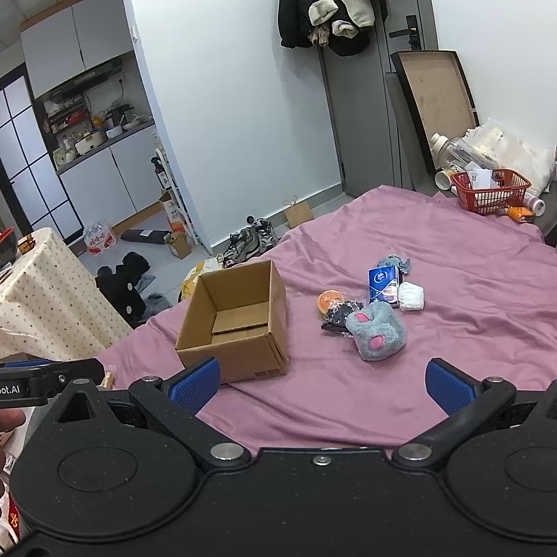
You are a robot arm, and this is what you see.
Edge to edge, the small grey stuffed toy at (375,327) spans 70 millimeters.
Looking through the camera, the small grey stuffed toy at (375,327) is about 434 millimeters away.
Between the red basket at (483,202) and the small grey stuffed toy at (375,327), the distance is 516 millimeters.
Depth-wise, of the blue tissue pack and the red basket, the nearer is the blue tissue pack.
